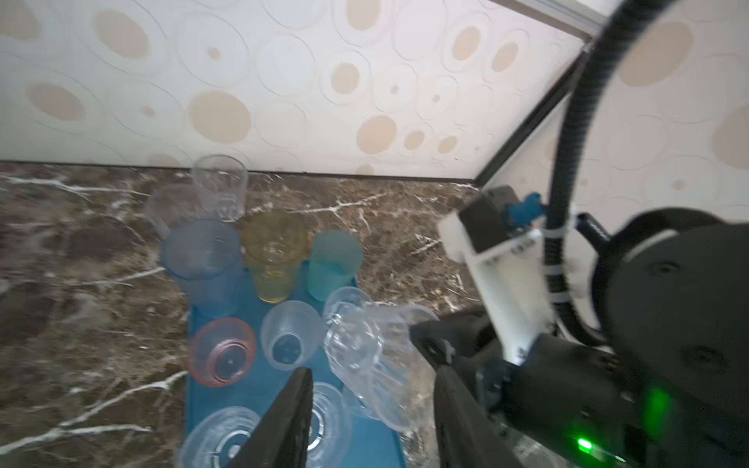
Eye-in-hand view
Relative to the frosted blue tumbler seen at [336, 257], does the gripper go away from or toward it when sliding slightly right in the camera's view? away from
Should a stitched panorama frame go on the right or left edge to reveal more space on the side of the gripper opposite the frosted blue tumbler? right
